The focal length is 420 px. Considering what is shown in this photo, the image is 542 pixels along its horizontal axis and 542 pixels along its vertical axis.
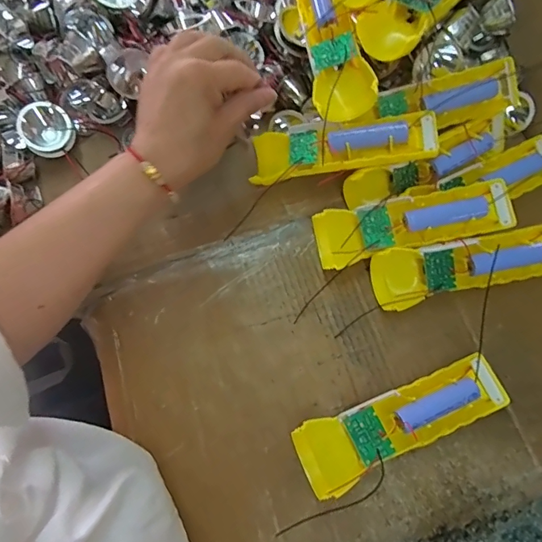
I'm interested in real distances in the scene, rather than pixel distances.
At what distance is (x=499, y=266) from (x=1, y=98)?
0.468 m

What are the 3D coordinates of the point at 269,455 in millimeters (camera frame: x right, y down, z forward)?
(-2, 142, 326)

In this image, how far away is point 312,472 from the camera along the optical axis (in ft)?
0.983

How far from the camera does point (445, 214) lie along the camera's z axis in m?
0.341

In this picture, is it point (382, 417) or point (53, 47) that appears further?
point (53, 47)

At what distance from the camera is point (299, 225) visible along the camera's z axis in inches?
15.46

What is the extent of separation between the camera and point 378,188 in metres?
0.364

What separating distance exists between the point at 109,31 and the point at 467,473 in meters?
0.473

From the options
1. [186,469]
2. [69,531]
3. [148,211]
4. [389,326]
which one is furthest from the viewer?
[389,326]

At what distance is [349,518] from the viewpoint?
306 millimetres

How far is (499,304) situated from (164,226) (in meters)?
0.298

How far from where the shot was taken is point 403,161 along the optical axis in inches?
13.72

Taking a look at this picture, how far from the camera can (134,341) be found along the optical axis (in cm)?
36.2

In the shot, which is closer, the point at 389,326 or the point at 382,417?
the point at 382,417

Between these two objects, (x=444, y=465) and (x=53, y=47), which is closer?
(x=444, y=465)

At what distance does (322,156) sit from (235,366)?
0.193m

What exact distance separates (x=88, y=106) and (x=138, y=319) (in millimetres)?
213

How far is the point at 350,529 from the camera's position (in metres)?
0.305

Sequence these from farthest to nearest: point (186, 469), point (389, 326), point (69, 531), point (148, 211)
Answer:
point (389, 326) → point (186, 469) → point (148, 211) → point (69, 531)

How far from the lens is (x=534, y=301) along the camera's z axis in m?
0.354

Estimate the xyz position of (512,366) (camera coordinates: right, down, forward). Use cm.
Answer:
(19.3, 7.6, 33.9)

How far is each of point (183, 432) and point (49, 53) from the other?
0.354 meters

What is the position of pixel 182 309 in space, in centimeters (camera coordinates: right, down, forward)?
(-7.7, 3.4, 37.1)
